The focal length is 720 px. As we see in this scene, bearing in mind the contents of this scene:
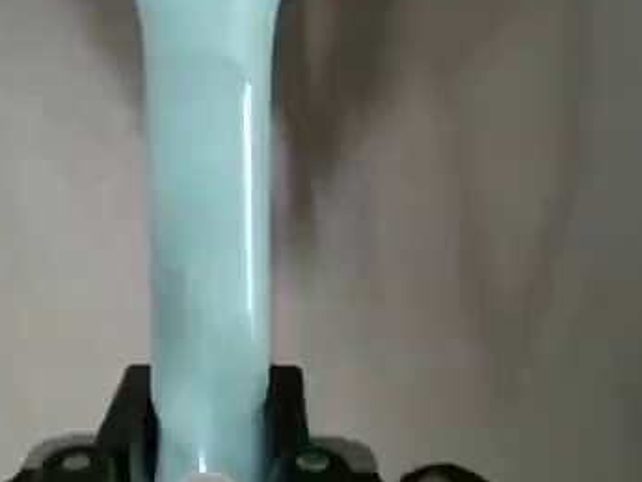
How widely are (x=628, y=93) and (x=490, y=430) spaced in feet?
0.39

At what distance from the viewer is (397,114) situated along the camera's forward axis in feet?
0.62

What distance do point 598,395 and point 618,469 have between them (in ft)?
0.12

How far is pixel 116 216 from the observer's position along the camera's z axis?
201 mm

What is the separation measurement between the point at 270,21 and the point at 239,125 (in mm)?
20

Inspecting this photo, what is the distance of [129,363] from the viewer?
227 millimetres

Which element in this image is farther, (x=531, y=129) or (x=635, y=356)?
(x=635, y=356)

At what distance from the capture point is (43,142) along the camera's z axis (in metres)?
0.19

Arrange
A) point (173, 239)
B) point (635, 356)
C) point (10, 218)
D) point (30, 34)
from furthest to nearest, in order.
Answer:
point (635, 356)
point (10, 218)
point (30, 34)
point (173, 239)

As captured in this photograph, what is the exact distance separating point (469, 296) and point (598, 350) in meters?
0.05

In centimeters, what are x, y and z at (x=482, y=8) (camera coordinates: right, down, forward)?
(3.9, -5.7, 17.5)

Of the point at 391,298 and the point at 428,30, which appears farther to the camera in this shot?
the point at 391,298

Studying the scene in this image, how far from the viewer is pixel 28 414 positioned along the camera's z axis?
237mm

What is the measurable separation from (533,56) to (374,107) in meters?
0.04

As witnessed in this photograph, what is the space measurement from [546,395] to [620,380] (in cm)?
2.3

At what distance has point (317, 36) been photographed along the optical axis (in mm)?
175

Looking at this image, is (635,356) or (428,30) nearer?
(428,30)

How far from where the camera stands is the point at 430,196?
0.660 feet

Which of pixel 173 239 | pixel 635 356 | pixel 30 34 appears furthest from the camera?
pixel 635 356

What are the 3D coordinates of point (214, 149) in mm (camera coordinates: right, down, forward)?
(-19, -17, 129)

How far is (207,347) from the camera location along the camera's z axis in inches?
5.41

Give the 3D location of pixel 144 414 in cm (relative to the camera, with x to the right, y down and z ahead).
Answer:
(-3.2, 3.1, 13.2)

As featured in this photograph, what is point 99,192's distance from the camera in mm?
197
